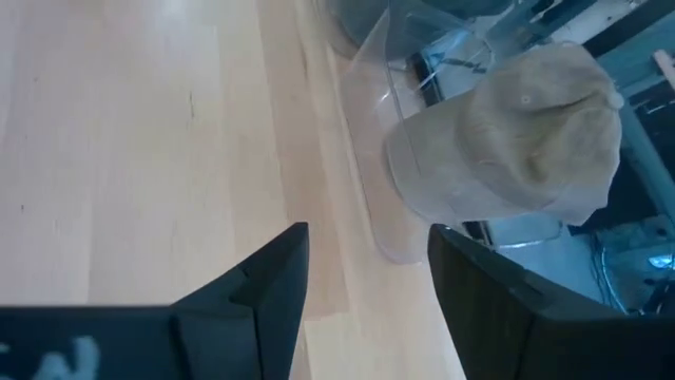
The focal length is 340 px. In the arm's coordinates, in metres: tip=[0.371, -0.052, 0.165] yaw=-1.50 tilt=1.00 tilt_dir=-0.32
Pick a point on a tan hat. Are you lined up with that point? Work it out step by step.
Tan hat: at (518, 126)
Spot straight below the gripper: (222, 325)
Gap right in the picture ≈ 0.218 m
Gap up in the picture ≈ 0.180 m
Picture right, in the arm's axes = (cos(yaw), sin(yaw)) = (cos(-1.50), sin(-1.50)) = (0.071, -0.997)
Picture up, in the arm's axes = (-sin(yaw), cos(yaw)) = (0.997, 0.071)
Move = gap right × picture right + gap up × picture up = 0.218 × (0.071, -0.997) + 0.180 × (0.997, 0.071) = (0.195, -0.205) m
New position = tip + move = (0.371, -0.052) + (0.195, -0.205) = (0.566, -0.257) m
Length of the move = √(0.195² + (-0.205)²) = 0.283 m
Lined up (within 0.02 m)? 0.283 ≥ 0.02, so no
